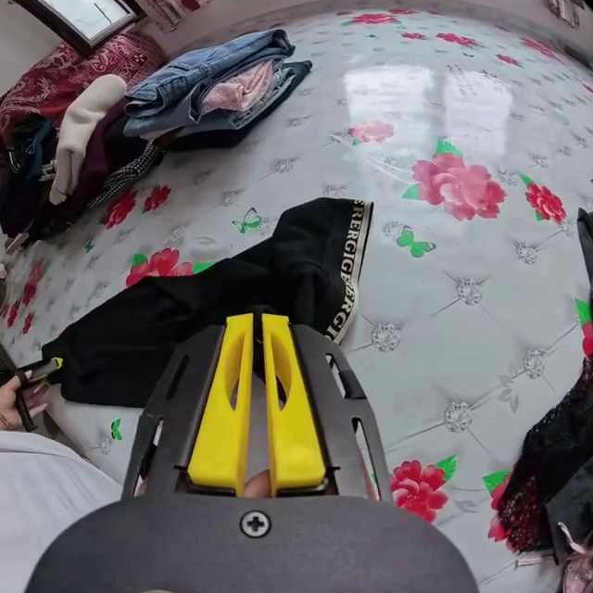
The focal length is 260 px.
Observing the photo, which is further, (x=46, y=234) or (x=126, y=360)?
(x=46, y=234)

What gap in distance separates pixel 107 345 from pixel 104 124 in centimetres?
56.4

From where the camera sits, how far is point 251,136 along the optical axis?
49.0 cm

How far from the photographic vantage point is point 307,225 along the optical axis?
0.338m

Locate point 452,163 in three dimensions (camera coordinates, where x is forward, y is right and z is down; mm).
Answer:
(345, 248, -206)

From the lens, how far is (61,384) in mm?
376

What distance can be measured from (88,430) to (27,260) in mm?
1007

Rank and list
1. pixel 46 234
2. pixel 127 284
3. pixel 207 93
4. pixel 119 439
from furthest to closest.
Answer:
pixel 46 234, pixel 127 284, pixel 207 93, pixel 119 439

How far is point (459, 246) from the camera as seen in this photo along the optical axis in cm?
29.7

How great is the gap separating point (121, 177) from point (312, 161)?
506 mm

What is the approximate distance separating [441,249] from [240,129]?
0.432m

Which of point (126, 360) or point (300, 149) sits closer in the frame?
point (126, 360)

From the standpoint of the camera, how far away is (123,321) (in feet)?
1.233

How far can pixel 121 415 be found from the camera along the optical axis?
0.320 metres

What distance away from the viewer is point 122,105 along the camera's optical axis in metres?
0.495

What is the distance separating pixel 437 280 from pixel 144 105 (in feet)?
2.032

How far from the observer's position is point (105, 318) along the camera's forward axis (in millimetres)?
390

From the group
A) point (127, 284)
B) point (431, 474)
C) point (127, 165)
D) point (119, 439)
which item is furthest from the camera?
point (127, 165)

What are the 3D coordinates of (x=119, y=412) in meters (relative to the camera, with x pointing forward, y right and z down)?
(0.323, -0.281, 0.185)

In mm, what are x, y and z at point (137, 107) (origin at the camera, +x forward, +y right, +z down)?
(409, -314, -421)

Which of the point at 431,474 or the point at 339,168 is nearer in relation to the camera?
the point at 431,474

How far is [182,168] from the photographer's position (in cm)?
52.4

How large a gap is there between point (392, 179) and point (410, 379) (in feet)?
0.907
